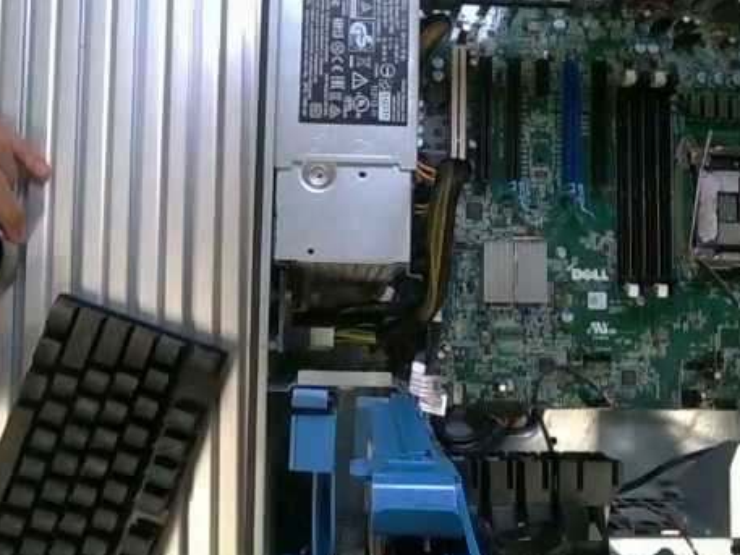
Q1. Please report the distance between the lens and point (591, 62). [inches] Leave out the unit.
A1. 18.1

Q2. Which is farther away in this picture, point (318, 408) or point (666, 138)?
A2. point (666, 138)

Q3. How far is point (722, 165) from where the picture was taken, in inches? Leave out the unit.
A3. 18.0

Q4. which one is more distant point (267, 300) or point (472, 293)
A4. point (472, 293)

